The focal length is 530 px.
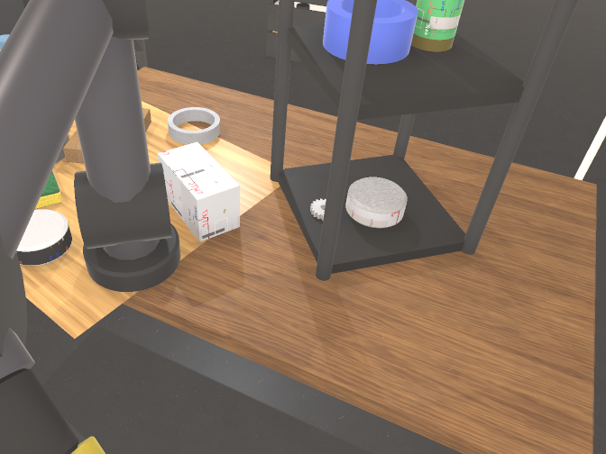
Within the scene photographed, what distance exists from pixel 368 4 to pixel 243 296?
14.67 inches

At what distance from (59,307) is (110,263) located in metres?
0.081

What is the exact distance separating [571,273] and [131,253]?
0.593m

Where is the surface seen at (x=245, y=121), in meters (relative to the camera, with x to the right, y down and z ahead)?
(-0.110, -0.203, 1.002)

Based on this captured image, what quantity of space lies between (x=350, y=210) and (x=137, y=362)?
80.0 cm

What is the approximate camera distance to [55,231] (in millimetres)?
680

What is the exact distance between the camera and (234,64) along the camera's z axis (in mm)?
2649

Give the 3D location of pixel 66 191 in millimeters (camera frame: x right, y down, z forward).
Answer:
(-371, -56, 800)

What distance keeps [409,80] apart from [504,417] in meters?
0.379

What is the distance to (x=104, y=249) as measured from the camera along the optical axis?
661 millimetres

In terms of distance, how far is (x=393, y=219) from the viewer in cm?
75.8

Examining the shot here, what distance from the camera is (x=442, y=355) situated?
62.9 cm

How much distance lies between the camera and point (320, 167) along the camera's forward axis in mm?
871

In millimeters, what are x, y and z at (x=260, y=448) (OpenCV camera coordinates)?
(-95, 490, 1161)

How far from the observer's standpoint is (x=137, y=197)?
1.965 ft

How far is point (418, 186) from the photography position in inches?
33.52

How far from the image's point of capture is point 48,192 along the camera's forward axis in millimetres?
755
